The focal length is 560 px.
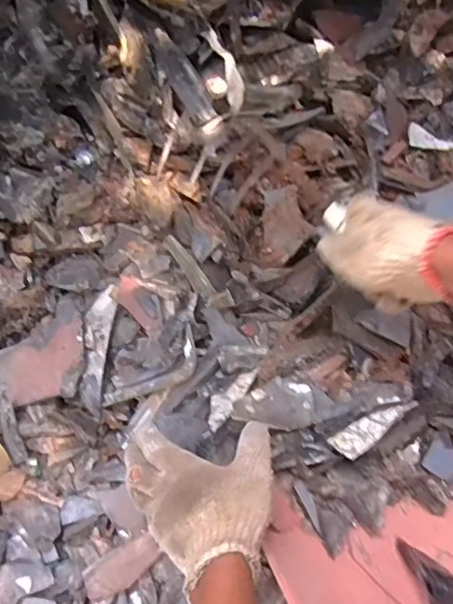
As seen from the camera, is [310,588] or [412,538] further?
[412,538]

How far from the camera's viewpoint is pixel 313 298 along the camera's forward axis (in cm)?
59.7

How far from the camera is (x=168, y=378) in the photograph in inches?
23.47

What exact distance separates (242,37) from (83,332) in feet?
1.428

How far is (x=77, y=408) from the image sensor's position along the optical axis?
2.035 feet

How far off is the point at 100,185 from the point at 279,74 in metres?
0.308

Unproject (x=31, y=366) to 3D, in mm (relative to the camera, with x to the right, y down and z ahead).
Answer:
(-216, 72, 618)

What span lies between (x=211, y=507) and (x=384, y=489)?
216 mm

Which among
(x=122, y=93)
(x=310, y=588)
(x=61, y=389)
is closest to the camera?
(x=310, y=588)

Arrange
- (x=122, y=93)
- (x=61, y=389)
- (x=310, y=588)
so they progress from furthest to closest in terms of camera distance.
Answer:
(x=122, y=93) → (x=61, y=389) → (x=310, y=588)

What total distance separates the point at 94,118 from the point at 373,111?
0.350 metres

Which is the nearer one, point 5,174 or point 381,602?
point 381,602

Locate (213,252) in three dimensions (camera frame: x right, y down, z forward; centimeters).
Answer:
(-1.6, -5.7, 65.8)

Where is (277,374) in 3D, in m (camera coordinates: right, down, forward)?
(0.053, 0.074, 0.565)

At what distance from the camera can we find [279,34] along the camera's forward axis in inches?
29.23

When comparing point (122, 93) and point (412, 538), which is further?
point (122, 93)

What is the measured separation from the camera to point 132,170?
2.176ft

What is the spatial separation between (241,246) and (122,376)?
22.5 centimetres

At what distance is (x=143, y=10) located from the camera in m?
0.703

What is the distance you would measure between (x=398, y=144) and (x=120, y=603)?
0.635 metres

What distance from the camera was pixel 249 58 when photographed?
30.08 inches

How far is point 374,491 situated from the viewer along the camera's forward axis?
0.547 meters

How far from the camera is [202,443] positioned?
1.962 feet
